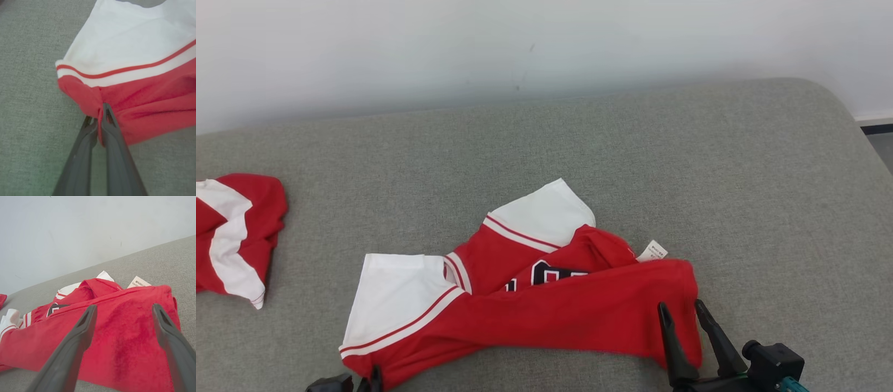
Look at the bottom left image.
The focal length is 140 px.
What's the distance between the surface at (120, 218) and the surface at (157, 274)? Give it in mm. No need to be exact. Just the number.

385

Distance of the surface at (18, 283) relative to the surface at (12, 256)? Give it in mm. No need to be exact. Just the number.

158

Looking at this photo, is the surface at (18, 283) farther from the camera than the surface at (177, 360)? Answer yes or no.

Yes.

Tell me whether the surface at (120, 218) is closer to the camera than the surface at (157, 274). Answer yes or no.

No.

